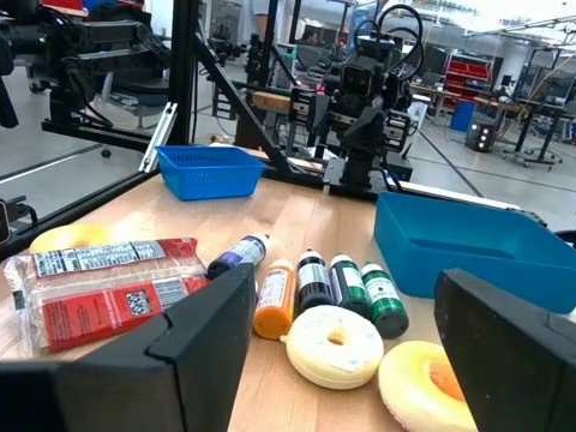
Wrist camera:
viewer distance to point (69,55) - 70.8 cm.
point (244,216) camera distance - 57.1 cm.
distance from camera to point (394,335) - 36.5 cm.
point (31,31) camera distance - 62.2 cm.
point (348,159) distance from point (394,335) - 41.6 cm.
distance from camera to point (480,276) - 43.3 cm.
